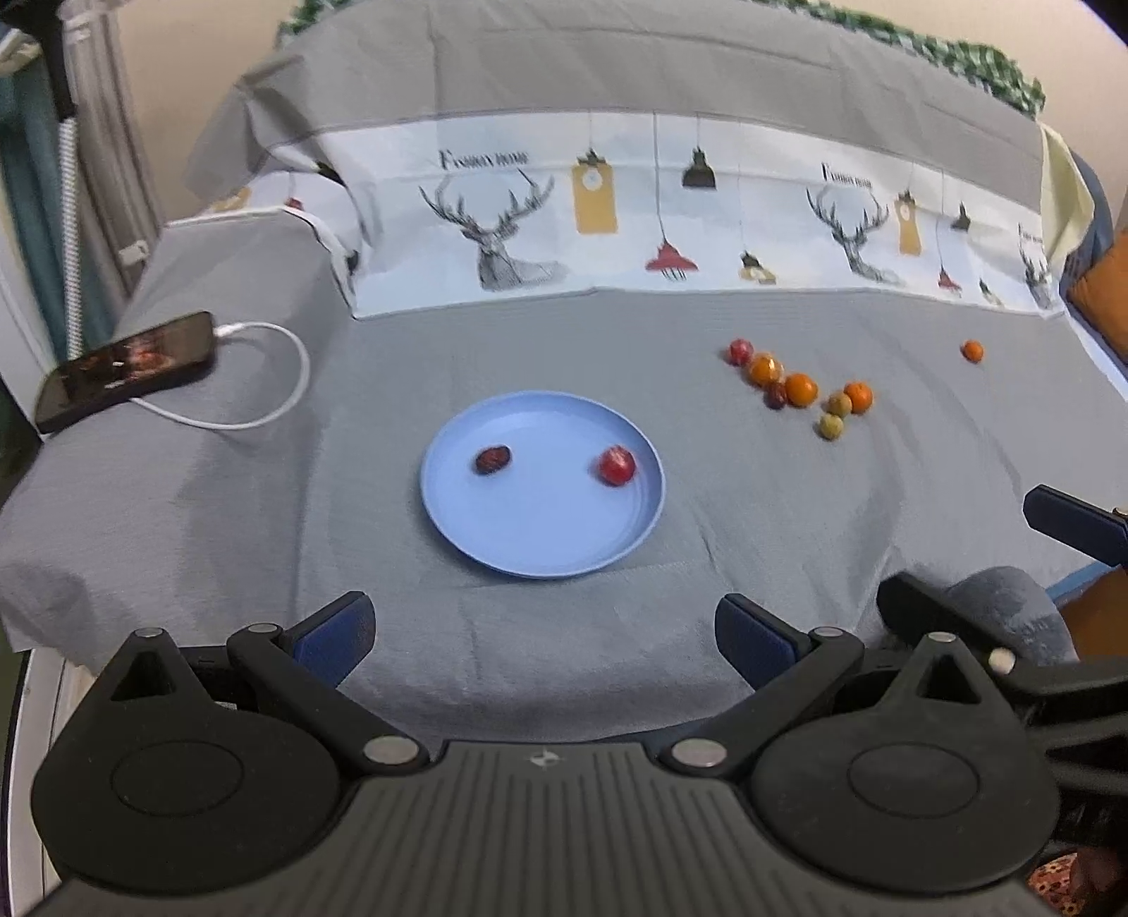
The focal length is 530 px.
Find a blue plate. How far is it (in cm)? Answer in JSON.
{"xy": [542, 517], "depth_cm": 42.2}
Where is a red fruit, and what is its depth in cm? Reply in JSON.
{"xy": [617, 463], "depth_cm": 43.5}
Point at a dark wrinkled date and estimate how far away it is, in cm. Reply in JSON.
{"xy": [491, 460], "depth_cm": 44.2}
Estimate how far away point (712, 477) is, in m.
0.46
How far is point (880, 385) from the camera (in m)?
0.55
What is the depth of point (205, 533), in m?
0.27
